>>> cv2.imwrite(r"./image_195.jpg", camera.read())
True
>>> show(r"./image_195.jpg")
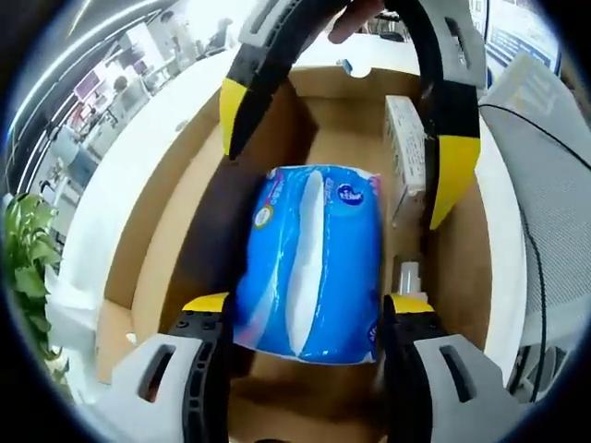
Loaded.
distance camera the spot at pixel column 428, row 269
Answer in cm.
13.1 cm
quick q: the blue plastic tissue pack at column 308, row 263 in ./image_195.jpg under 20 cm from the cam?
yes
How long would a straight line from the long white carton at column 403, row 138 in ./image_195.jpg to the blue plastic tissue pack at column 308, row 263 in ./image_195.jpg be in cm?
11.6 cm
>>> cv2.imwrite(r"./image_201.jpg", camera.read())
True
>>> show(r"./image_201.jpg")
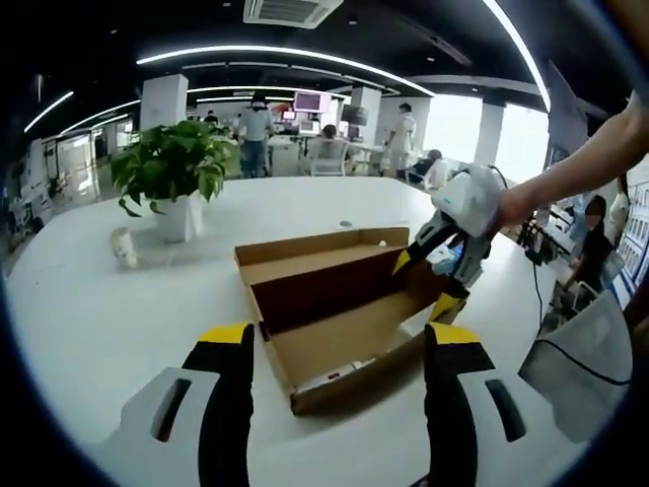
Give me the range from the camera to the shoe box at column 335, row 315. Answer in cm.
33.7 cm
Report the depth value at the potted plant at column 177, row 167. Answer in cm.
35.2 cm
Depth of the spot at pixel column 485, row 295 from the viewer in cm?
40.1 cm
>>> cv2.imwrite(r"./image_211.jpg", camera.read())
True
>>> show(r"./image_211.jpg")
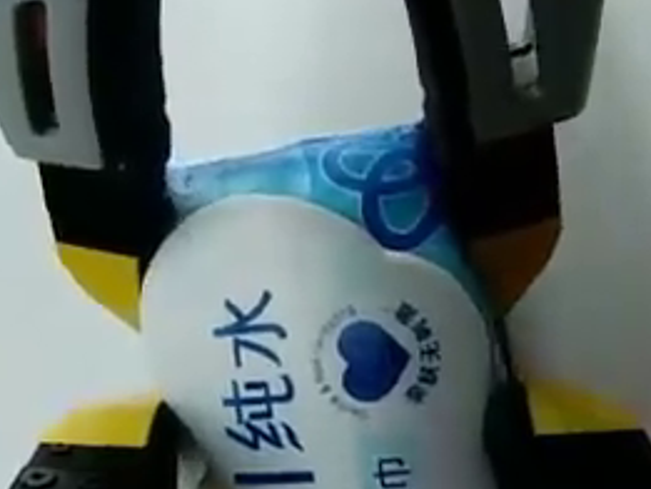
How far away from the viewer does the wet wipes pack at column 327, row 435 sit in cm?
8.4 cm
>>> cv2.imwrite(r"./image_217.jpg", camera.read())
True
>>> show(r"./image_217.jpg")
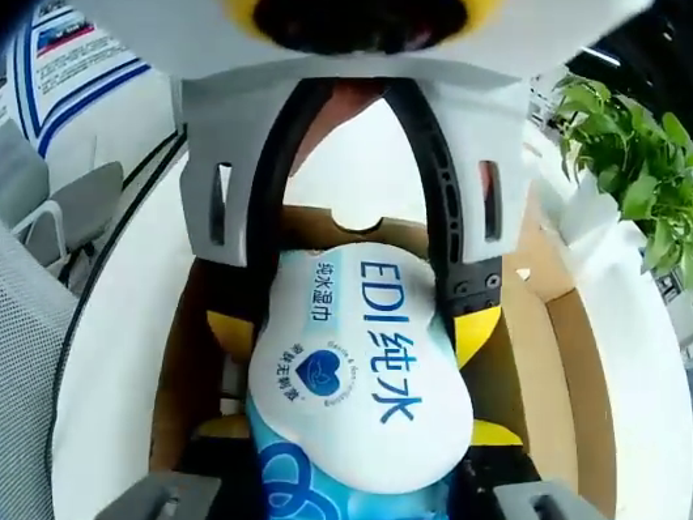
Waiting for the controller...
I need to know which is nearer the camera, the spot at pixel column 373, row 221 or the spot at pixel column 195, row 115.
the spot at pixel column 195, row 115
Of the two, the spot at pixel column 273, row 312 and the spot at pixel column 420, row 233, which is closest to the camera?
the spot at pixel column 273, row 312
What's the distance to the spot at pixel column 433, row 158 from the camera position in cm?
7.1 cm
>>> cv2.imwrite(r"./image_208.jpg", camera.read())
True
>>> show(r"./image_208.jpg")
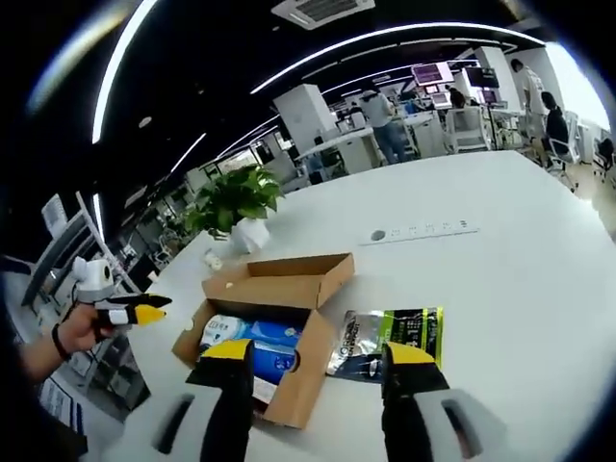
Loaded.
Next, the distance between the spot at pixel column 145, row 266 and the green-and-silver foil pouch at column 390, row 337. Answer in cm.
266.9 cm
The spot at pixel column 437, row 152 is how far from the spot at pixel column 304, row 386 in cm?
321.0 cm
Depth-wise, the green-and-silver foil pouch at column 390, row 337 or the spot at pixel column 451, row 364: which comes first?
the spot at pixel column 451, row 364
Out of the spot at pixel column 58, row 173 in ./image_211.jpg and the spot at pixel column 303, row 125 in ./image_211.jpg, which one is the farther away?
the spot at pixel column 303, row 125 in ./image_211.jpg
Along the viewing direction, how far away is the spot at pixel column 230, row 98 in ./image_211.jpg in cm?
22.2 cm
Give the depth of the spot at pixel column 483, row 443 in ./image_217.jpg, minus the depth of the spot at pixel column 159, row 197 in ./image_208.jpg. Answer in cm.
-466.1 cm
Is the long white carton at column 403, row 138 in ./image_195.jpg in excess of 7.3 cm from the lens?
yes
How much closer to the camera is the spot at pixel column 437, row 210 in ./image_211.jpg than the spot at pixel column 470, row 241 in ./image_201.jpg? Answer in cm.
13.0 cm
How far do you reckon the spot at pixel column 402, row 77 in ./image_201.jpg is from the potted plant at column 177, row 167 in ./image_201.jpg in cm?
578.8 cm
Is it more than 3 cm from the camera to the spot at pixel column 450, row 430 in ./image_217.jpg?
yes
